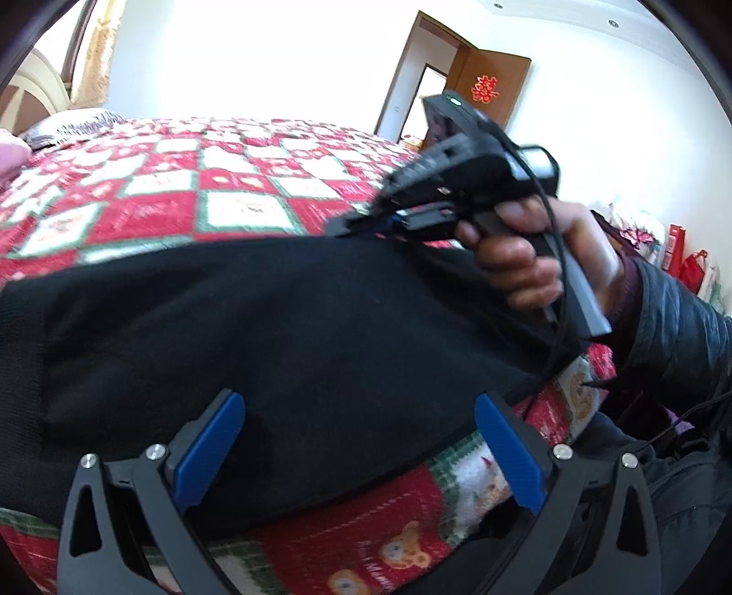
Question: what is distance of the surface at 597,277 to the camera
Answer: around 148 mm

Question: Estimate depth: the open brown door @ 490,92.
Answer: around 1887 mm

Question: I'd like the distance from the camera to the surface at 412,143.
Answer: around 4138 mm

Question: Which of the two, the surface at 299,392 or the surface at 197,228, is further from the camera?
Answer: the surface at 197,228

Question: Which of the surface at 379,510 or the surface at 361,275 is the shorter distance from the camera?
Answer: the surface at 379,510

